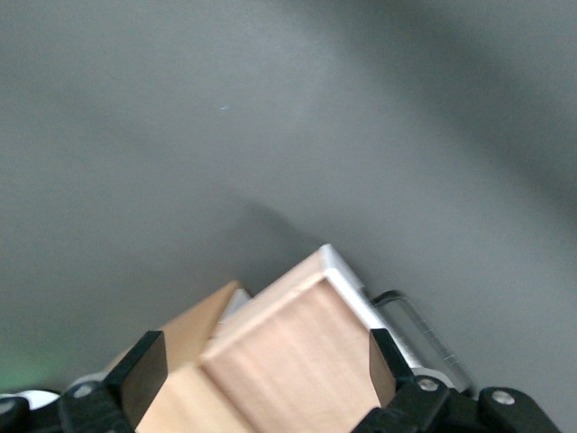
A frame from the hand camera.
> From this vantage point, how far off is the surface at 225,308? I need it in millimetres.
468 millimetres
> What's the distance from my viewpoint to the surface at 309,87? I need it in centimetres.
46.6 centimetres
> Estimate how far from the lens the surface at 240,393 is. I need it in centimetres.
44.1 centimetres
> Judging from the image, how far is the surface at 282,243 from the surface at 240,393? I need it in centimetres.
21.0 centimetres
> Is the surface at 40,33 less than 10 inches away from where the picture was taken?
no
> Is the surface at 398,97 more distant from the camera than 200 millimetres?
yes
